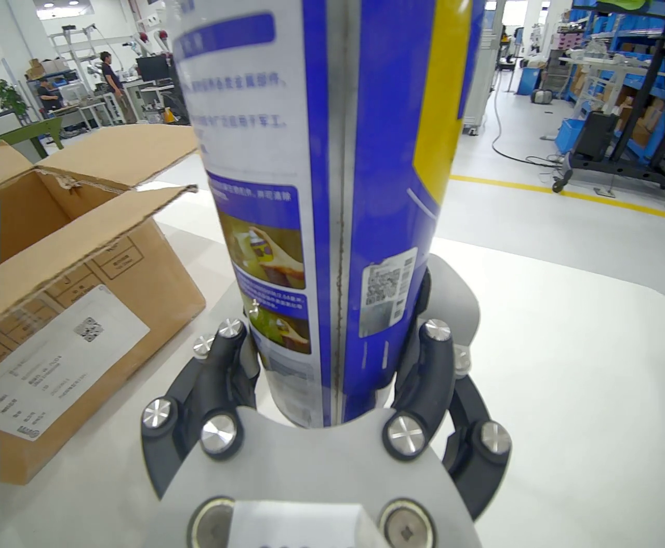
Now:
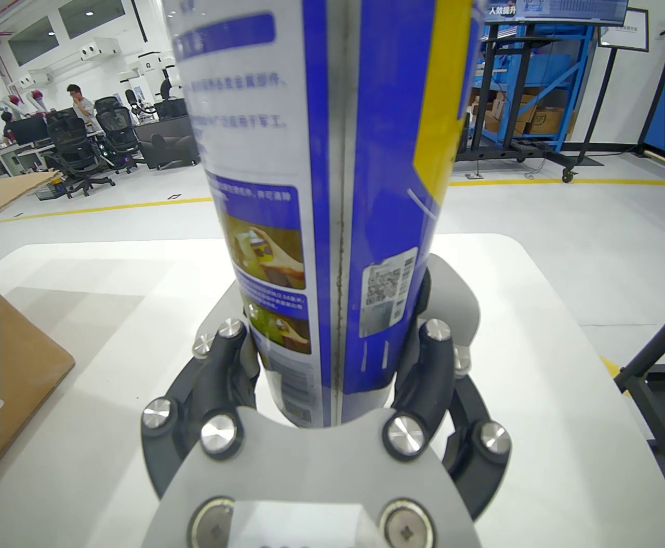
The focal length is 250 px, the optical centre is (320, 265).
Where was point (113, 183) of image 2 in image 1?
hidden
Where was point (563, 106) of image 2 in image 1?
out of view
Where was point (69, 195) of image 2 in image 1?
hidden
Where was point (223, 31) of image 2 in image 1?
on the gripper
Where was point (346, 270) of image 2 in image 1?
moved
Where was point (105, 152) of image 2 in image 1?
hidden
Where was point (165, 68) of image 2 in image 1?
hidden
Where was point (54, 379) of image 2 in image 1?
[189, 316]
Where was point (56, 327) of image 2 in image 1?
[189, 266]
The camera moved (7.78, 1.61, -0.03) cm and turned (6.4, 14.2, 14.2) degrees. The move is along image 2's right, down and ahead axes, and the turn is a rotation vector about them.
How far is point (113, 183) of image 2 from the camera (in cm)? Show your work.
Match in image 1: hidden, so can't triangulate
Estimated depth ≈ 346.6 cm
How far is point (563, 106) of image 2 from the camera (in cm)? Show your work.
Match in image 1: out of view, so can't triangulate
Estimated depth ≈ 202.8 cm
